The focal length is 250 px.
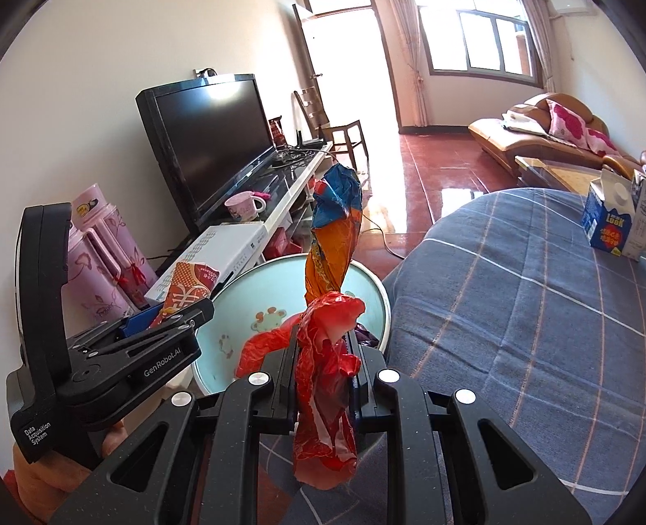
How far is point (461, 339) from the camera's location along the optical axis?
0.18 metres

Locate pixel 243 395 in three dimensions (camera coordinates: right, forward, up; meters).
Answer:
(-0.024, 0.067, -0.041)

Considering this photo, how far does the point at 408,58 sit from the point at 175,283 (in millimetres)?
3576

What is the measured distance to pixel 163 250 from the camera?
0.79 meters

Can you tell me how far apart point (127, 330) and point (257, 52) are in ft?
6.48

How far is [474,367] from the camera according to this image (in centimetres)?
15.6

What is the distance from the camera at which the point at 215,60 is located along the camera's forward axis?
0.94 meters

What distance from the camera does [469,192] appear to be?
62.59 inches

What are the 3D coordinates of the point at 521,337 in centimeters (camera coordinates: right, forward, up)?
(17.2, 16.4, -6.3)

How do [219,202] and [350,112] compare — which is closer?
[219,202]

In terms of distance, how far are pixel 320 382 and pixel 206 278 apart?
0.15 meters

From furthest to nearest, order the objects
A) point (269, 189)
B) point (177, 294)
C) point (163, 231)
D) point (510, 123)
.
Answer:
point (510, 123), point (269, 189), point (163, 231), point (177, 294)

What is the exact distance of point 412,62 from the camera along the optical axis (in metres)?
2.34

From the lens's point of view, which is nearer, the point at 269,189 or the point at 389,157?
the point at 269,189

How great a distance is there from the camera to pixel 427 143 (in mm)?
2593

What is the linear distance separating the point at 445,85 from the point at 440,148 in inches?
43.19

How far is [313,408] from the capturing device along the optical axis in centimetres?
7.7

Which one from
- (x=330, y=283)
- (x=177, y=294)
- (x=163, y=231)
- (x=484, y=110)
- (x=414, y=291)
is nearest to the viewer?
(x=330, y=283)

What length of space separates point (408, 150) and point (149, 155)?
248.1 centimetres

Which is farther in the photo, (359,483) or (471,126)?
(471,126)

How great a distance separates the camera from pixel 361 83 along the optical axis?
2.73 metres

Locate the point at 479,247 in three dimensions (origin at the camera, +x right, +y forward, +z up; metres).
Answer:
(0.181, 0.254, 0.018)

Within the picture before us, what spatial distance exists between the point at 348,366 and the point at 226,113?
106.6cm
